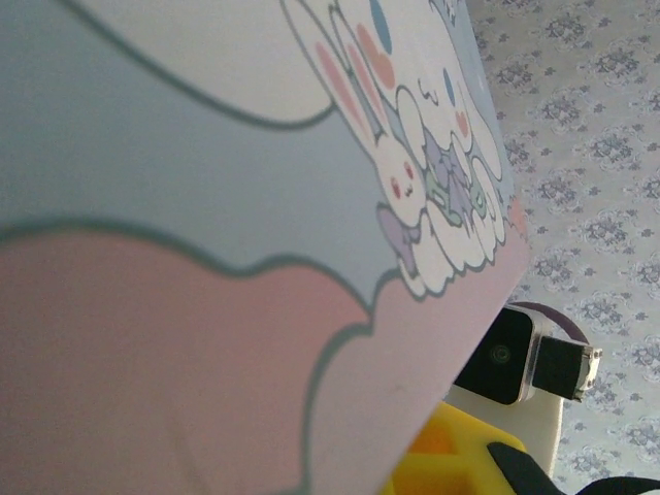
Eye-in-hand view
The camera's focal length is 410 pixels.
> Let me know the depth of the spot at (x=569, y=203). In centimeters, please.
I'd say 58.6 centimeters.
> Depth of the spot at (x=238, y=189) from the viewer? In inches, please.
About 1.8 inches from the camera.
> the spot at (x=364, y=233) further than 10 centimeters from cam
No
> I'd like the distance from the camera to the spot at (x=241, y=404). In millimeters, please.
Maybe 40 millimeters.
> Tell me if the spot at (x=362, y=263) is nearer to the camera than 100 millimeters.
Yes
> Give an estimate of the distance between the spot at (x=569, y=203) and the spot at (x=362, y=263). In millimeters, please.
630 millimeters
